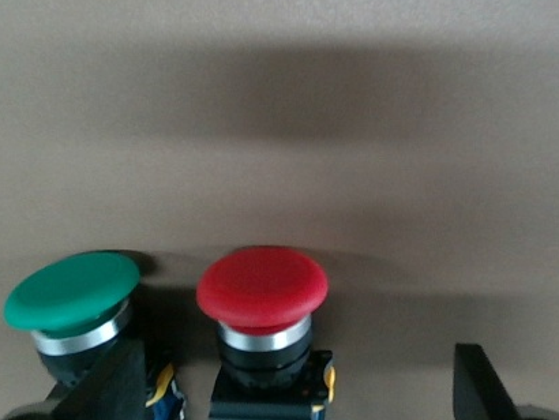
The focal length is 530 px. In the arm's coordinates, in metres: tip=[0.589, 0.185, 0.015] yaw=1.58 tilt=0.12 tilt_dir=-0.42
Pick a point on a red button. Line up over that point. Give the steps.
Red button: pixel (258, 291)
Where the gripper would land: (304, 356)
Error right in the picture ≈ -0.013 m
Error up in the picture ≈ 0.025 m
Picture right, in the arm's axes = (cos(yaw), sin(yaw)) = (cos(1.58), sin(1.58)) = (-0.009, 1.000)
Picture up, in the arm's axes = (-sin(yaw), cos(yaw)) = (-1.000, -0.009)
Move = error right × picture right + error up × picture up = -0.013 × (-0.009, 1.000) + 0.025 × (-1.000, -0.009) = (-0.025, -0.013) m
Target = tip + move = (0.589, 0.185) + (-0.025, -0.013) = (0.564, 0.172) m
Distance to move = √((-0.025)² + (-0.013)²) = 0.028 m
Lined up already (within 0.02 m)? 0.028 ≥ 0.02, so no
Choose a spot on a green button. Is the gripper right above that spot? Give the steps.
Green button: pixel (72, 295)
Where the gripper would land: (304, 356)
Error right in the picture ≈ -0.068 m
Error up in the picture ≈ 0.024 m
Picture right, in the arm's axes = (cos(yaw), sin(yaw)) = (cos(1.58), sin(1.58)) = (-0.009, 1.000)
Picture up, in the arm's axes = (-sin(yaw), cos(yaw)) = (-1.000, -0.009)
Move = error right × picture right + error up × picture up = -0.068 × (-0.009, 1.000) + 0.024 × (-1.000, -0.009) = (-0.023, -0.068) m
Target = tip + move = (0.589, 0.185) + (-0.023, -0.068) = (0.566, 0.117) m
Distance to move = √((-0.023)² + (-0.068)²) = 0.072 m
Lined up (within 0.02 m)? 0.072 ≥ 0.02, so no
